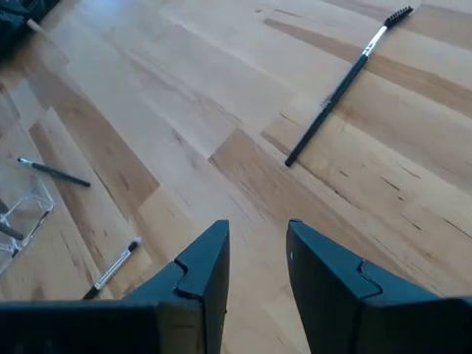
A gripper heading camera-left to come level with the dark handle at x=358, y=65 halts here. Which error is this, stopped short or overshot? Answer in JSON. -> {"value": "overshot"}
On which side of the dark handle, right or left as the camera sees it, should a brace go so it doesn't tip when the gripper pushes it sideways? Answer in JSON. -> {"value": "right"}
